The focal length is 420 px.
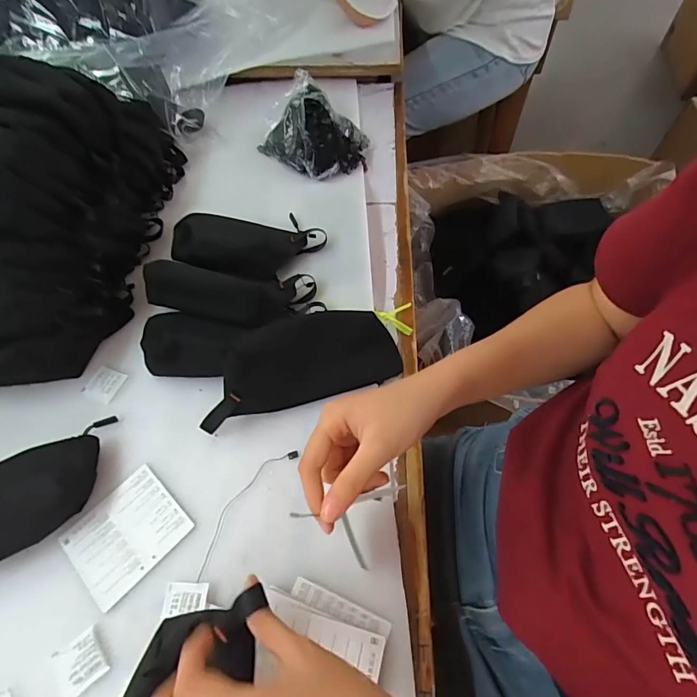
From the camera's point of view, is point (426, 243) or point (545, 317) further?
point (426, 243)

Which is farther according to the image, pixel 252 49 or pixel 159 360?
pixel 252 49

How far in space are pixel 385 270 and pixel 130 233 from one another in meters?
0.35

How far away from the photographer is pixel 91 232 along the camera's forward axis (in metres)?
0.50

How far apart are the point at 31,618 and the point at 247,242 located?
17.26 inches

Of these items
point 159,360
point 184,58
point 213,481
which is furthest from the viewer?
point 184,58

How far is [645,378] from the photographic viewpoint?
246 millimetres

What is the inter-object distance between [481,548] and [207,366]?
34.2 centimetres

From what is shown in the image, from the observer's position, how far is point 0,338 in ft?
1.37

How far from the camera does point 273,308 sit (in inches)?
19.31

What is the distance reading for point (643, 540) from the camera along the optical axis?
0.795 ft

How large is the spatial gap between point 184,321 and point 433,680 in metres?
0.44

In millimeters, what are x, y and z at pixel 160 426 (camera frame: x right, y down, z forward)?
(-210, 88, 464)

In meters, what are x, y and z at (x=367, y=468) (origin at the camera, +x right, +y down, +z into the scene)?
(0.013, 0.082, 0.282)

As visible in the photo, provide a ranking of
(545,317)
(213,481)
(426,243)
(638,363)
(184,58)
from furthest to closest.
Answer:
(426,243) > (184,58) > (213,481) > (545,317) > (638,363)

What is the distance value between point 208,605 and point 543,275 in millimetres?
851

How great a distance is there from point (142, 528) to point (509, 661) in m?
0.35

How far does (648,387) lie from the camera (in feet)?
0.80

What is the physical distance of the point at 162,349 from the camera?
18.97 inches

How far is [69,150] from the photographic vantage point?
19.68 inches

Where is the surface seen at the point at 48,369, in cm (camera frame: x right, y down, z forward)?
(-33.2, 2.3, 46.0)

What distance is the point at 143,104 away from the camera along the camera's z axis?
0.63 meters

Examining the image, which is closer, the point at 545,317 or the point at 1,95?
the point at 545,317
